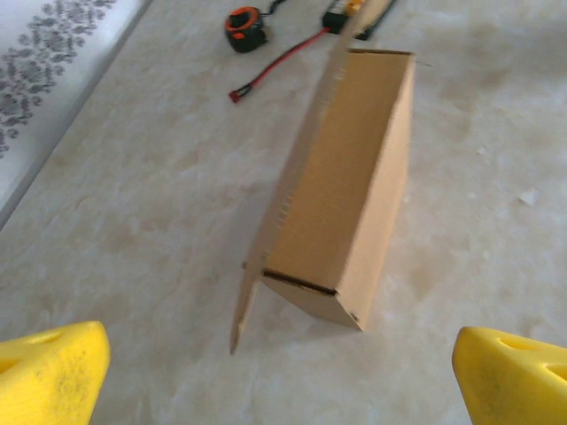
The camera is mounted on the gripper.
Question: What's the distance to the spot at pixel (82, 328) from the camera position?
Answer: I'd estimate 8.5 cm.

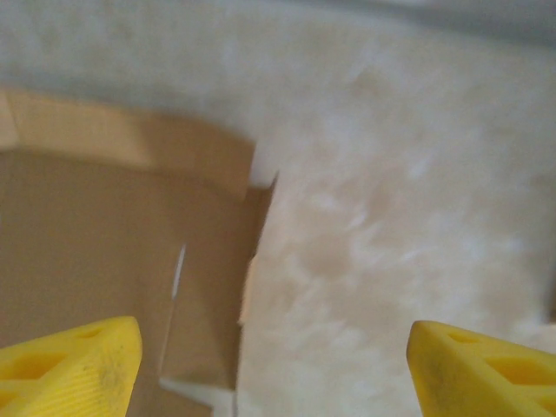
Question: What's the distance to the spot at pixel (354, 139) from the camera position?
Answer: I'd estimate 27.1 cm.

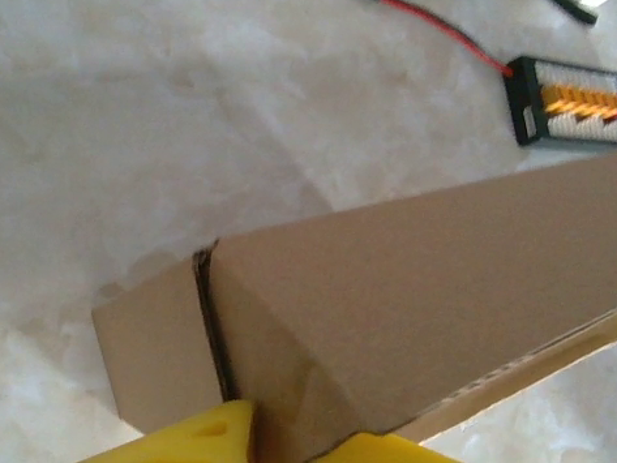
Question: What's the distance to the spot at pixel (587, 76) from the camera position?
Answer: I'd estimate 42.9 cm.

